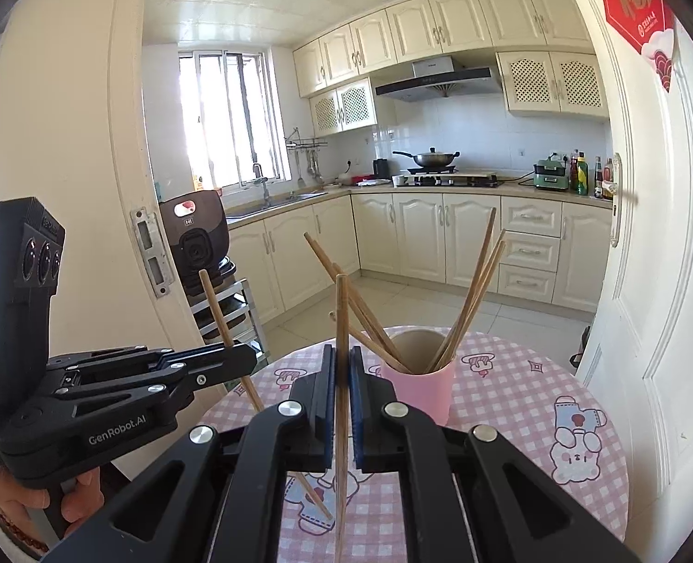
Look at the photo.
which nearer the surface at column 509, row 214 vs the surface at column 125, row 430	the surface at column 125, row 430
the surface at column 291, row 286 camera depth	6.5 feet
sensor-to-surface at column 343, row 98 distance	7.2 feet
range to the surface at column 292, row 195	8.0 feet
